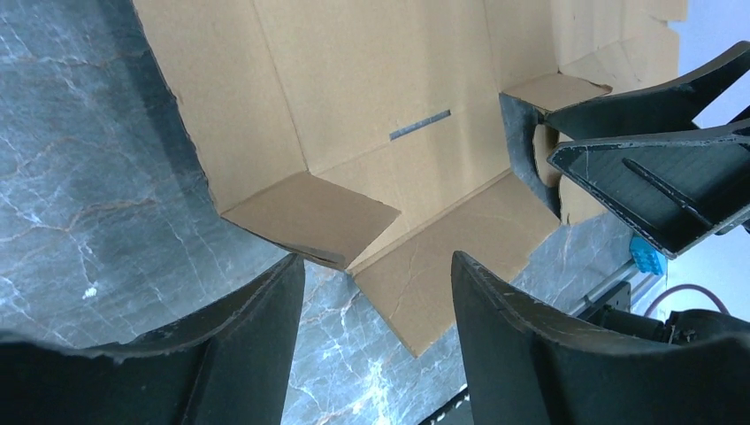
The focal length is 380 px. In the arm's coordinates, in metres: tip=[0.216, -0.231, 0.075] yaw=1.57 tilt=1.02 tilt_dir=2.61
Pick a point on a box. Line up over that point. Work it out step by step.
Box: at (334, 92)
Spot straight below the gripper: (295, 243)
Offset right in the picture ≈ 0.023 m
Offset up in the picture ≈ 0.081 m
Picture right, in the arm's axes = (cos(yaw), sin(yaw)) = (cos(1.57), sin(1.57)) = (0.001, 1.000)
Picture up, in the arm's axes = (-sin(yaw), cos(yaw)) = (-1.000, 0.001)
Move = offset right × picture right + offset up × picture up = 0.023 × (0.001, 1.000) + 0.081 × (-1.000, 0.001) = (-0.081, 0.023) m
Target = tip + move = (0.216, -0.231) + (-0.081, 0.023) = (0.135, -0.208) m
Length of the move = √((-0.081)² + 0.023²) = 0.084 m
Already lined up (within 0.02 m)? 0.084 ≥ 0.02, so no
